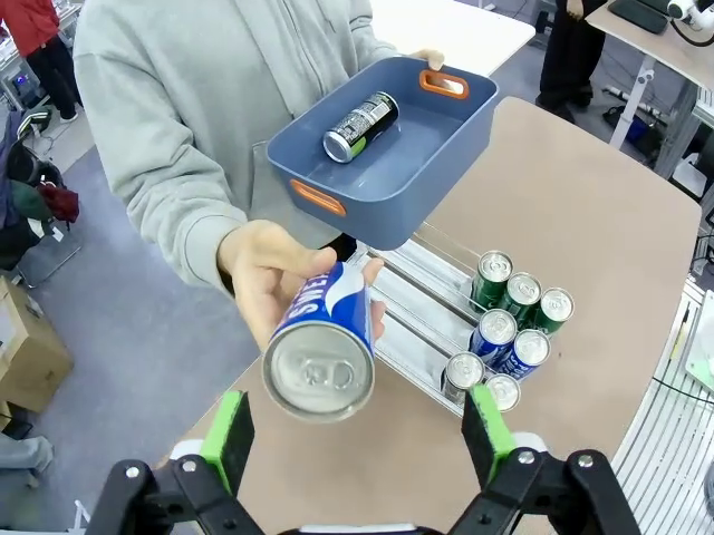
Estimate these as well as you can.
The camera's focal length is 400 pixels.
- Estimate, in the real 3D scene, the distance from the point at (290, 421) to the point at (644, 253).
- 30.0 inches
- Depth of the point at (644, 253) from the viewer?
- 27.1 inches
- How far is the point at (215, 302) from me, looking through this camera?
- 68.7 inches
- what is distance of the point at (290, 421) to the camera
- 24.3 inches
